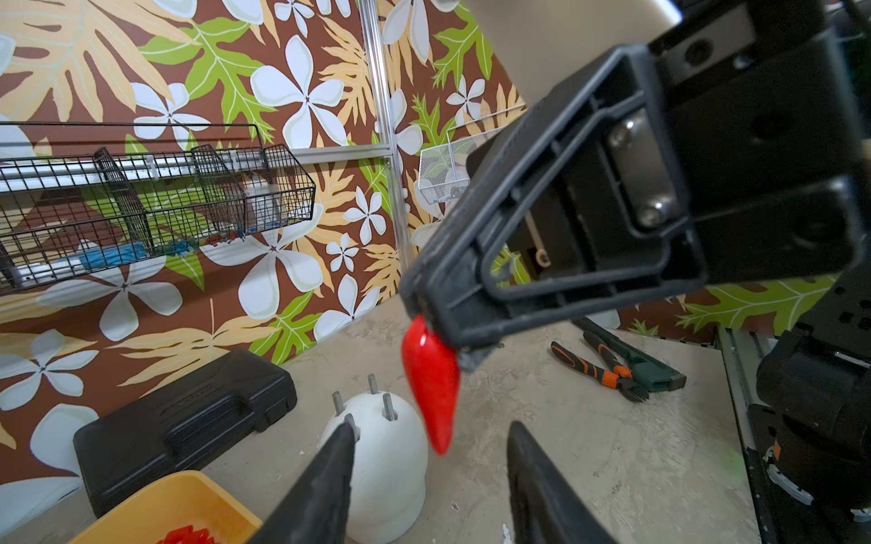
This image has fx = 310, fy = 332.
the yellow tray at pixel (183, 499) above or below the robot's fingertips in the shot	below
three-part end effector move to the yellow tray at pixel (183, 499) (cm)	left by 27, down by 28 and forward by 13
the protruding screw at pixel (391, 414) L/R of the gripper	left
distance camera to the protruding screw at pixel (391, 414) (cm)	31
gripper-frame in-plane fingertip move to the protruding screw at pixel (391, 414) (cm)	left by 4 and down by 18
